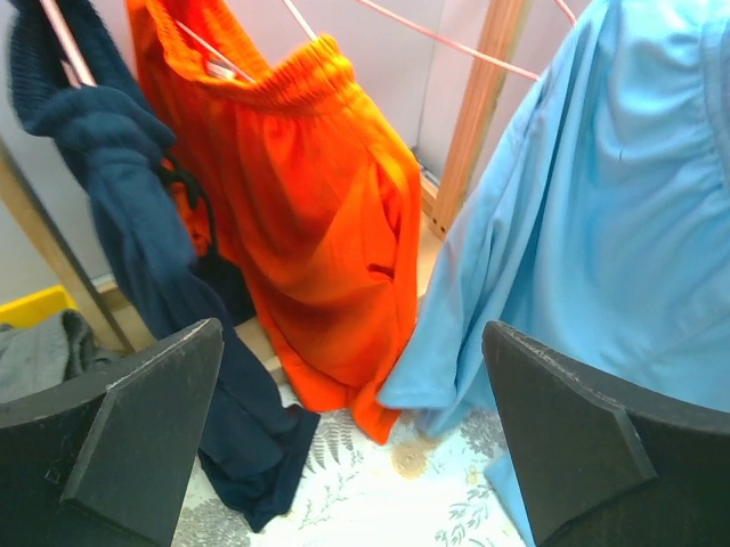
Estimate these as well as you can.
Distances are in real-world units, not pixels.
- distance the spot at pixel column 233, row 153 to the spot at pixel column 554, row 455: 40.2 cm
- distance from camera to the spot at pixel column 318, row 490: 51.4 cm
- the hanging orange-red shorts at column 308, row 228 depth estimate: 37.6 cm
